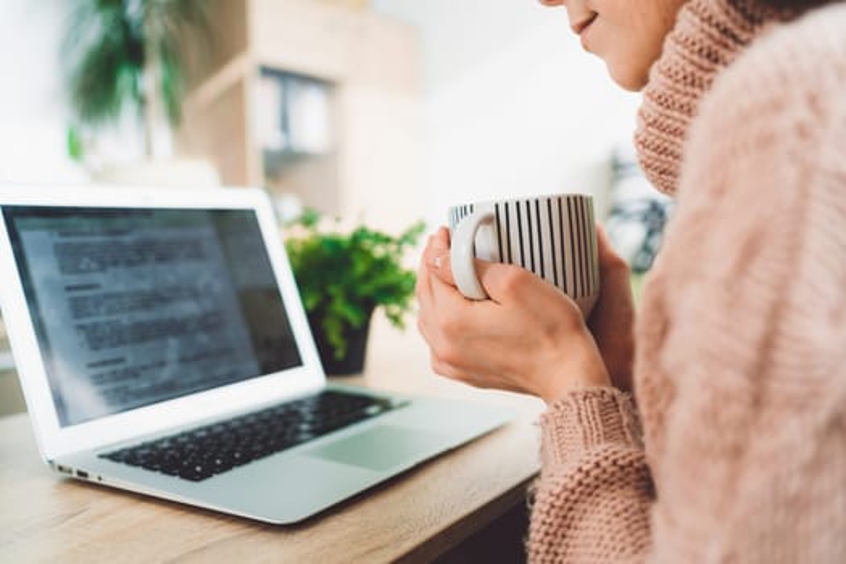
So how far away from us is the plant pot @ (352,348) in this picture?
a. 0.403 m
b. 0.924 m
c. 1.398 m
d. 0.610 m
b
Give me the range from the camera to the laptop keyboard @ (252,434).
a. 0.478 m
b. 0.333 m
c. 0.686 m
c
How far does the camera sit from pixel (344,306)?
a. 0.897 m
b. 0.301 m
c. 0.520 m
d. 1.548 m
a
How far does the camera sit from the laptop touchpad @ (381,447)?
a. 0.656 m
b. 0.236 m
c. 0.393 m
d. 0.142 m
a
Range to the potted plant @ (348,284)?
a. 0.916 m
b. 2.633 m
c. 1.303 m
d. 1.852 m
a
Depth of the striped mug @ (529,242) from the viewer?
a. 0.598 m
b. 0.276 m
a
